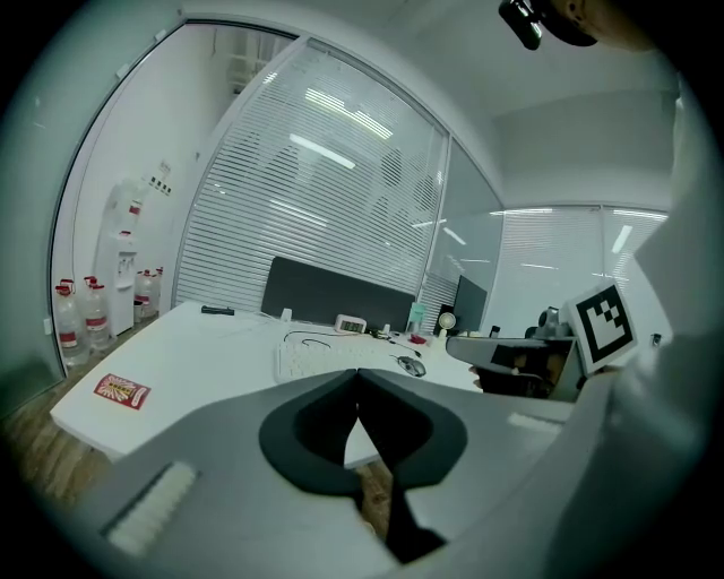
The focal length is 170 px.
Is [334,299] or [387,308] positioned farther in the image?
[387,308]

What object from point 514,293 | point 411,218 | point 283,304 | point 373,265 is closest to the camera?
point 283,304

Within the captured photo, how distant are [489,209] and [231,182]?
2170 millimetres

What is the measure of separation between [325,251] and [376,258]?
279 millimetres

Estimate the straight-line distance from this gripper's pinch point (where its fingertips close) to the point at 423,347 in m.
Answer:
0.85

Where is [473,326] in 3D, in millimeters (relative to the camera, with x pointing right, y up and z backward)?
(979, -336, -1298)

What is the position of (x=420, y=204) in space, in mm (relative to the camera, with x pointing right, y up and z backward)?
(387, 536, -1000)

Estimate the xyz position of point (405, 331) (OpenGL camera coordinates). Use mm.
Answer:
(281, -274, -1012)

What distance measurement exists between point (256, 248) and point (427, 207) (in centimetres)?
102.5

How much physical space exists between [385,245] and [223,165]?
2.770ft

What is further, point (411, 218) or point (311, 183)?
point (411, 218)

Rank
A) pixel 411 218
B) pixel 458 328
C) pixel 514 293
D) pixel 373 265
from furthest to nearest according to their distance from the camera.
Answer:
1. pixel 514 293
2. pixel 458 328
3. pixel 411 218
4. pixel 373 265

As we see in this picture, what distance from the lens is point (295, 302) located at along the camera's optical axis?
67.6 cm

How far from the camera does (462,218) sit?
123.3cm

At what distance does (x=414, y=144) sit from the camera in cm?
91.7

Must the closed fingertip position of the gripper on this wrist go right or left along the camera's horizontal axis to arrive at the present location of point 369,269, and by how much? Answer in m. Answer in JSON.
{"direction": "right", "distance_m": 0.041}

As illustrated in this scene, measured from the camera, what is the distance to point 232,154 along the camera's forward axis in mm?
488

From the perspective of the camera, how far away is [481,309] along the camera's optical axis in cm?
134.9

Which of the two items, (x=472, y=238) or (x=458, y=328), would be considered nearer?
(x=458, y=328)

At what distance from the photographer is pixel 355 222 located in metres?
0.81

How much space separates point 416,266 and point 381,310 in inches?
15.26

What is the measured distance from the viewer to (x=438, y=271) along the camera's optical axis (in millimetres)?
1151

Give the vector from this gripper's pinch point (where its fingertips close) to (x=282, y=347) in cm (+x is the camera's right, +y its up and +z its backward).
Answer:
(-20.7, -10.2, -29.3)

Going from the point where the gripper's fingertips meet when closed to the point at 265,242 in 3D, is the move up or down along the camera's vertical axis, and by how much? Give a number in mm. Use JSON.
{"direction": "up", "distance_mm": 234}

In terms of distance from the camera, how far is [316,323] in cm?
73.5

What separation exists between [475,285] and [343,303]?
1074mm

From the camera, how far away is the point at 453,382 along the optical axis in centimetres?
51.6
